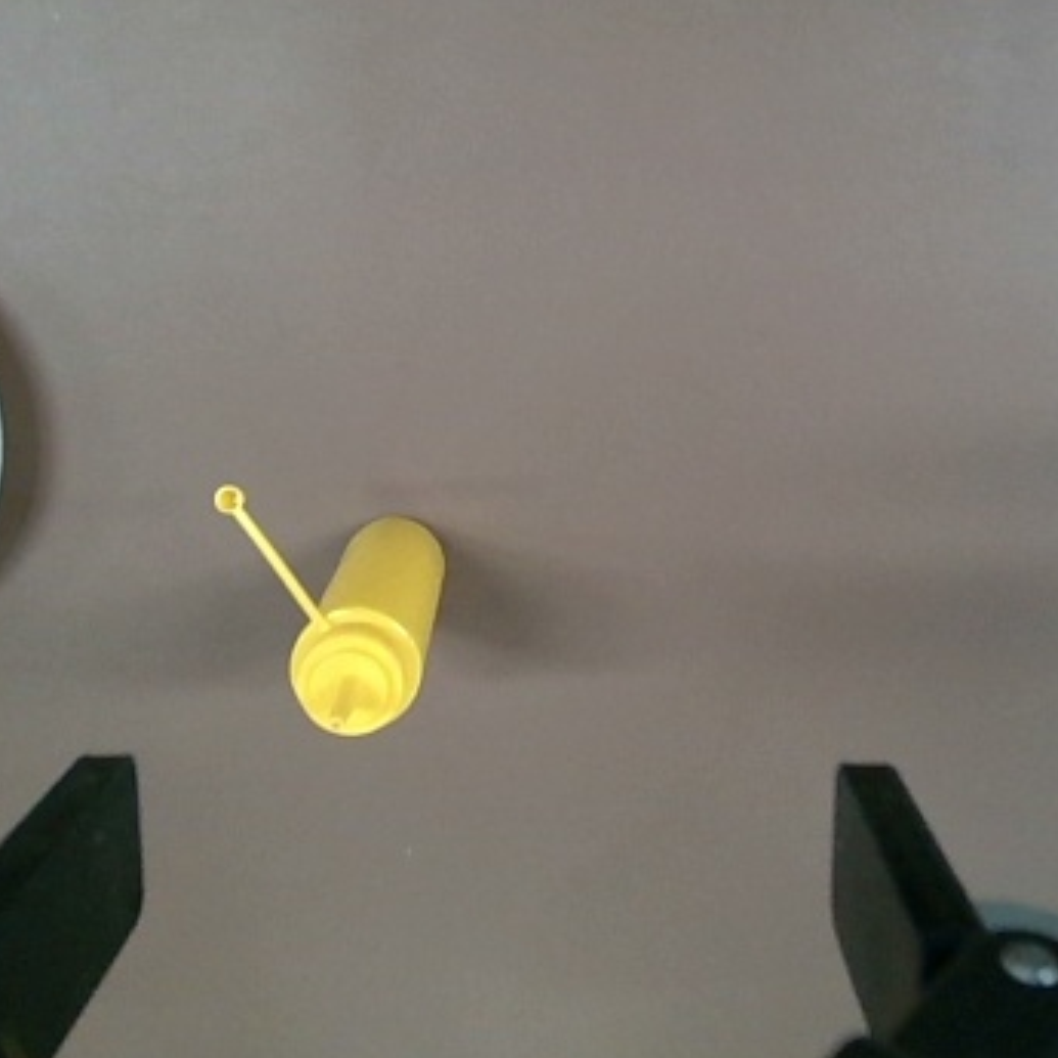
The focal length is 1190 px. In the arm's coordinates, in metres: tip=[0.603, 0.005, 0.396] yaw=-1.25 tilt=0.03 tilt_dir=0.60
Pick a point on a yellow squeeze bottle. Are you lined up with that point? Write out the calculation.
Yellow squeeze bottle: at (366, 642)
Where the gripper would land: (552, 414)
Gap right in the image ≈ -0.064 m
Gap up in the image ≈ -0.063 m
Image right, in the arm's axes = (cos(yaw), sin(yaw)) = (cos(-1.25), sin(-1.25)) = (0.315, -0.949)
Image up, in the arm's axes = (-sin(yaw), cos(yaw)) = (0.949, 0.315)
Move = gap right × image right + gap up × image up = -0.064 × (0.315, -0.949) + (-0.063) × (0.949, 0.315) = (-0.080, 0.041) m
New position = tip + move = (0.603, 0.005) + (-0.080, 0.041) = (0.523, 0.046) m
Length of the move = √((-0.080)² + 0.041²) = 0.090 m
Lined up (within 0.02 m)? 0.090 ≥ 0.02, so no
